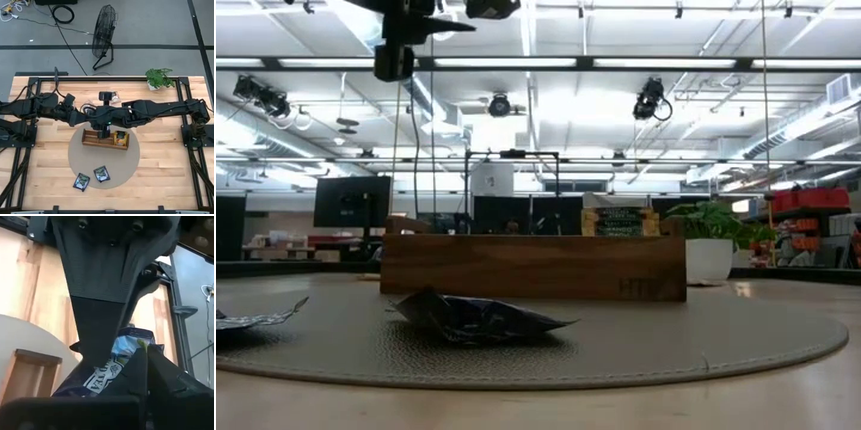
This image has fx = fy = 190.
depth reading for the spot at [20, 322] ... 38.0 cm
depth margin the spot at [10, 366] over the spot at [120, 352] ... 19.6 cm
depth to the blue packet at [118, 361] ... 10.4 cm
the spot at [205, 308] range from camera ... 216.0 cm
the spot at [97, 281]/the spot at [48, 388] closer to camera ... the spot at [97, 281]
